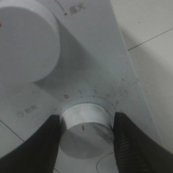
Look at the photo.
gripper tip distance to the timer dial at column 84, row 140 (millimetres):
10
